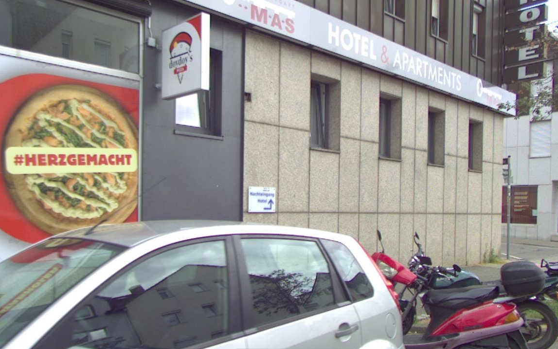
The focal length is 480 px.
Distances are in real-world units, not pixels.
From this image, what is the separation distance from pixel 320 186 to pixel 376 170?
1819 millimetres

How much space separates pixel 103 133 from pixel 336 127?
15.8 feet

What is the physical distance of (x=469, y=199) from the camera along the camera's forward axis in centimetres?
1323

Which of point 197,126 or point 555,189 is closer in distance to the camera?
point 197,126

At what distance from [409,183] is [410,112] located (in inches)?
60.8

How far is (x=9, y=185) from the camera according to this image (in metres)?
5.26

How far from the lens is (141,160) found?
650 cm

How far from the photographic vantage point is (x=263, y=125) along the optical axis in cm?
801

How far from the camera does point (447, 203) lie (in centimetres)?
1239

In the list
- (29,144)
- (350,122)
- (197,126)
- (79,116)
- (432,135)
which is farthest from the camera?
(432,135)

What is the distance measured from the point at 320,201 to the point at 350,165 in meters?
1.09

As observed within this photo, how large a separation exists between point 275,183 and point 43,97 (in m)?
3.91

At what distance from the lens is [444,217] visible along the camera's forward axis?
482 inches

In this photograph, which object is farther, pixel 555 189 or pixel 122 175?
pixel 555 189

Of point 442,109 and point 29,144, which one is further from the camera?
point 442,109

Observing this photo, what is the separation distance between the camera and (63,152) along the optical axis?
5767 mm

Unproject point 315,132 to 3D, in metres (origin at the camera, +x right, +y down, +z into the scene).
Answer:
(0.70, -0.80, 9.83)

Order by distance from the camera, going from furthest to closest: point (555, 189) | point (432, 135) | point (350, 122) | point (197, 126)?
point (555, 189) → point (432, 135) → point (350, 122) → point (197, 126)

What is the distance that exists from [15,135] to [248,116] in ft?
11.6

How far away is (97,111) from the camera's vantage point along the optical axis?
20.0 feet

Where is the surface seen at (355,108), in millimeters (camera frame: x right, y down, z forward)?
(1492, -1236, 9812)

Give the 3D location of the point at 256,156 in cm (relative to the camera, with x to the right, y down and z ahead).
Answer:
(-38, -27, 786)

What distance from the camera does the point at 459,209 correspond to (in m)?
12.8
